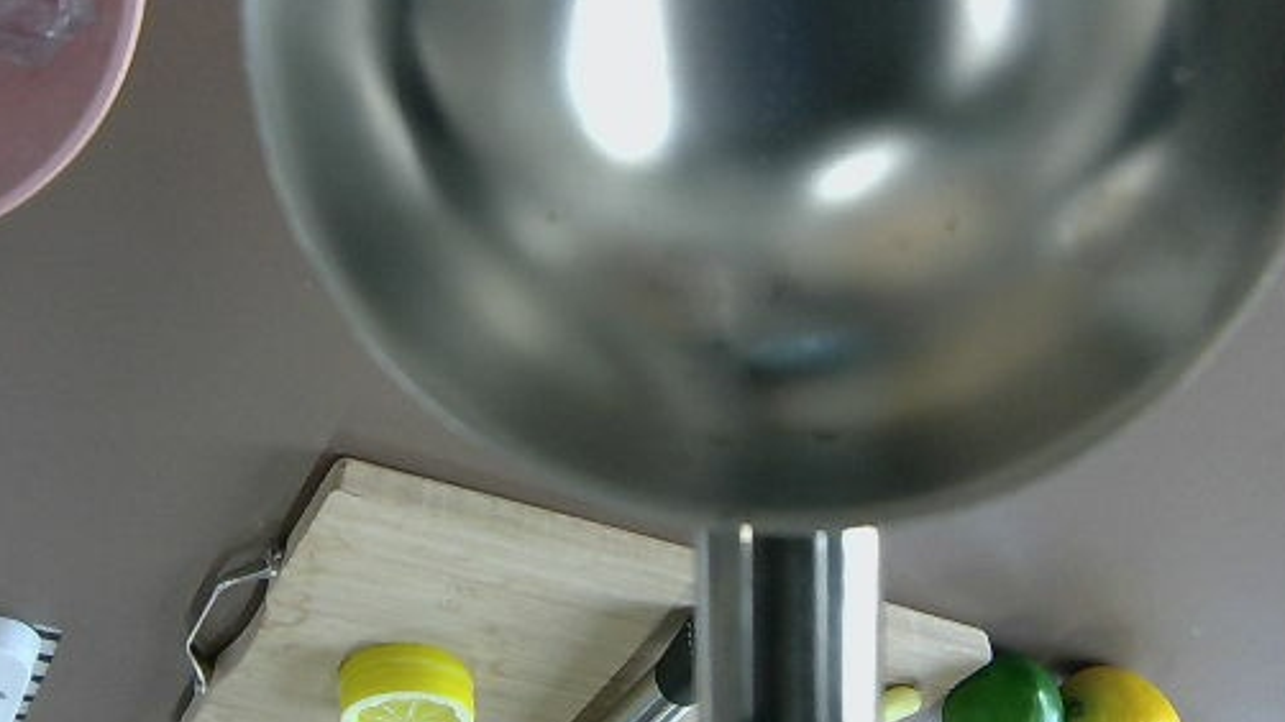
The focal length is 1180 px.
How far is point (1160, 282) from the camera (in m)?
0.12
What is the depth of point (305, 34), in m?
0.11
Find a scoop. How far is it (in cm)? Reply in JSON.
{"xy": [797, 32], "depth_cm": 11.7}
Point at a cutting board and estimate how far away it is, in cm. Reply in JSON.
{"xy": [546, 600], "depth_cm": 50.8}
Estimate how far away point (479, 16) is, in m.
0.11
